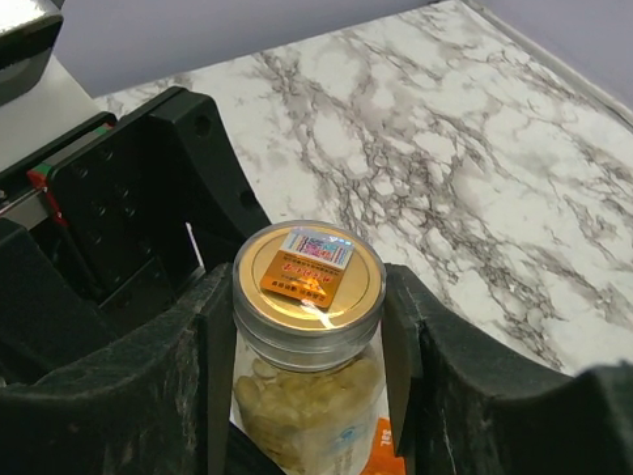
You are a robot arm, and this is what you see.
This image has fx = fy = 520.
Tell me the distance from the camera to the point at column 453, row 151. A rough figure will do. Answer in a sentence. The point at column 453, row 151 sits 61 cm from the camera.
Tell me the distance from the camera to the point at column 73, row 422. A rough figure will do. Answer in a sentence. The camera sees the point at column 73, row 422 at a depth of 5 cm.
Compare the depth of the point at column 93, row 148 and the point at column 136, row 283. Which is farther? Answer in a sentence. Between the point at column 93, row 148 and the point at column 136, row 283, the more distant from the lens is the point at column 136, row 283.
Measure the straight-line distance from the point at column 136, row 283 to the point at column 283, row 79. A rough figure will do. Answer in a sentence. Taking depth into account, the point at column 136, row 283 and the point at column 283, row 79 are 54 cm apart.
The point at column 284, row 90 is less than 200 cm from camera, true? Write 1 for yes and 0 for no. 1
Depth estimate for the point at column 323, row 15, please. A rough figure will do. Answer in a sentence. The range from the camera to the point at column 323, row 15 is 77 cm.
